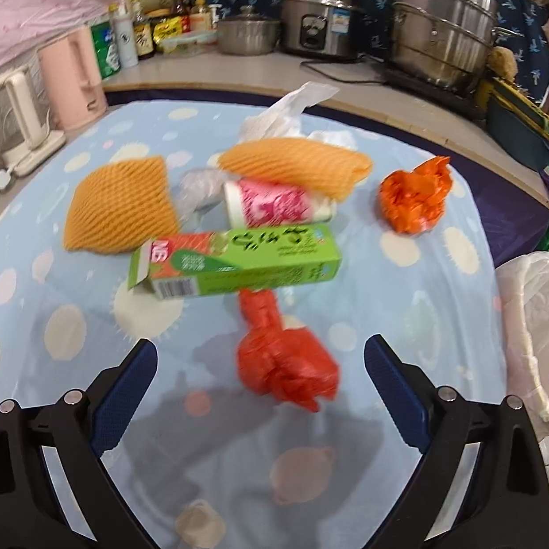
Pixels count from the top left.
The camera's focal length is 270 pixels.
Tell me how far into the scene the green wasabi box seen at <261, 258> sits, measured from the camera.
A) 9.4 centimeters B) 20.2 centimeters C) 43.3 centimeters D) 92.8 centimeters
B
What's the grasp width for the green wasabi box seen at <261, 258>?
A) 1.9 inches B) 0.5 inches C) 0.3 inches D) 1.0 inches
A
